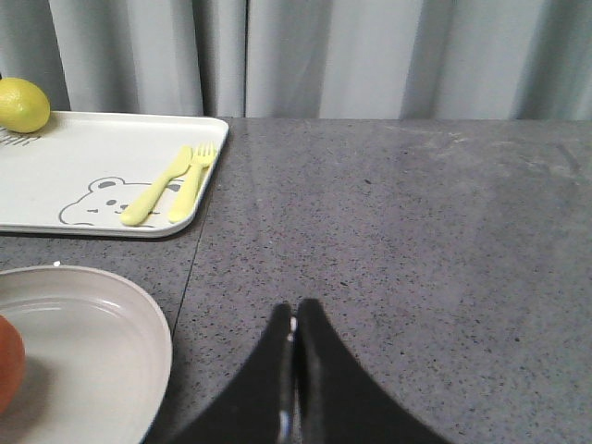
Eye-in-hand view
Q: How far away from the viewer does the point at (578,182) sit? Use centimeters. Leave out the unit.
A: 52.3
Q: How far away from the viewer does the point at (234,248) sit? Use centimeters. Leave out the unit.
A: 40.2
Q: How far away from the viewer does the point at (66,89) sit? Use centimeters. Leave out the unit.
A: 67.5
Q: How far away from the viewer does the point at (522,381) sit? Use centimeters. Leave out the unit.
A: 29.3
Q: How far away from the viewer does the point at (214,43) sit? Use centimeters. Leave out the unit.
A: 63.4
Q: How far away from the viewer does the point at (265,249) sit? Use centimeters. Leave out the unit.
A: 40.2
